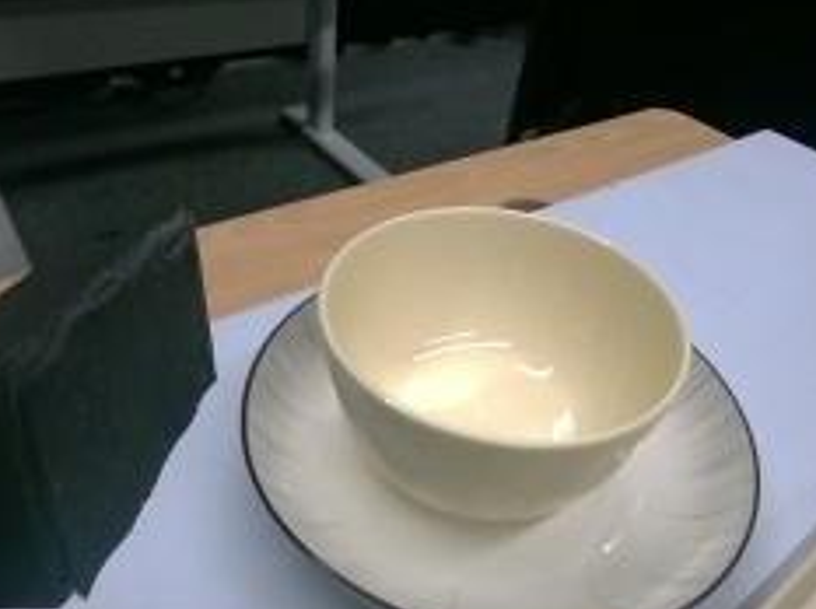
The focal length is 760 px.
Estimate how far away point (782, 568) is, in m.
0.267
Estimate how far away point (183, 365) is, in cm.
8.6
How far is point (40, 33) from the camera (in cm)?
141.2
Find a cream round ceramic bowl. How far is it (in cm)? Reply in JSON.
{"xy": [506, 334], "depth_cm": 31.5}
